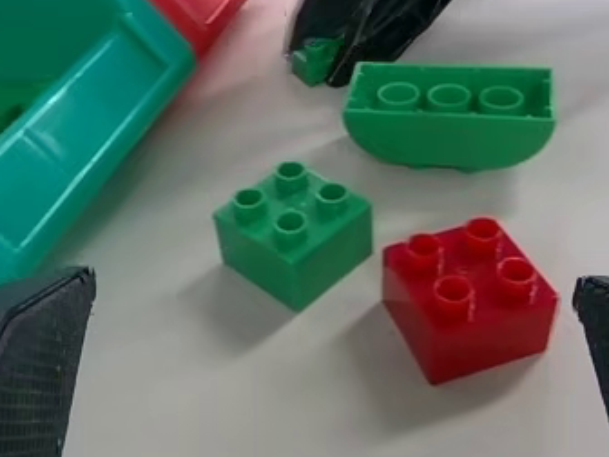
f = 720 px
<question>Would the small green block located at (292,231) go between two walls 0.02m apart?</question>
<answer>no</answer>
